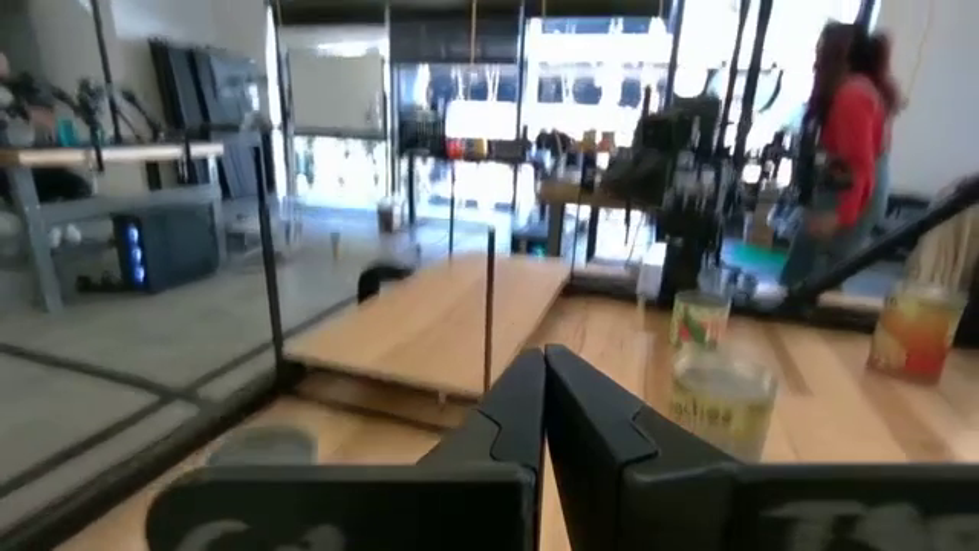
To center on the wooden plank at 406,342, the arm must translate left.
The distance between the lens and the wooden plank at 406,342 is 480 mm.
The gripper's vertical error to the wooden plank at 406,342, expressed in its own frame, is 164 mm down.
